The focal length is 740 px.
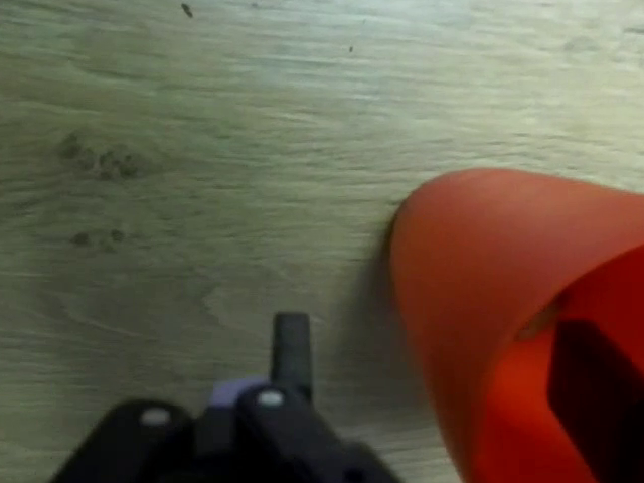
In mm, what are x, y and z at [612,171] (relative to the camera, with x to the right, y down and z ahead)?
(106, -25, 280)

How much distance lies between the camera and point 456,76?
0.26 metres

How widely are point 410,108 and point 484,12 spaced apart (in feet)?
0.13

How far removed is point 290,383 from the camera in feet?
0.43

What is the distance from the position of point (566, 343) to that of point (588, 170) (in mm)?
135

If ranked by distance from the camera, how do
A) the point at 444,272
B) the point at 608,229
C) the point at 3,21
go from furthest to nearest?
1. the point at 3,21
2. the point at 444,272
3. the point at 608,229

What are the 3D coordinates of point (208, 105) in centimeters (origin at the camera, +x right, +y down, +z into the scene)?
(-3.9, -4.6, 25.2)

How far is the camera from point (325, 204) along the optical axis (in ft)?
0.88

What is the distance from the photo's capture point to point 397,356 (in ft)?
0.94

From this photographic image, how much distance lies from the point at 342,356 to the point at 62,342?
0.10 metres

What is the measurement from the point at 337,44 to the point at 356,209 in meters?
0.06

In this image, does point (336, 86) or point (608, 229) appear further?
point (336, 86)

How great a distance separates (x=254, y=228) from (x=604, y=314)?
0.12 meters

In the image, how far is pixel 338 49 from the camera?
254 mm

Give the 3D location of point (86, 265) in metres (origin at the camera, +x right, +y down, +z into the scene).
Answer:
(-0.084, 0.008, 0.259)

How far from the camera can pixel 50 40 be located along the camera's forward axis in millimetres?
239

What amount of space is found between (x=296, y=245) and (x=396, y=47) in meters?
0.08

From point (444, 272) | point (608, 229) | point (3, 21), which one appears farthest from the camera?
point (3, 21)

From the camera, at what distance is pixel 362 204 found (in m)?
0.27

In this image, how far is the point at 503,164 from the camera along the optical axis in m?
0.27

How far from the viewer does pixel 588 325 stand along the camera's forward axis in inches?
6.32

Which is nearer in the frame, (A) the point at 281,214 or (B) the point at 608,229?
(B) the point at 608,229

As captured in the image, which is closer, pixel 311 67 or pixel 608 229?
pixel 608 229
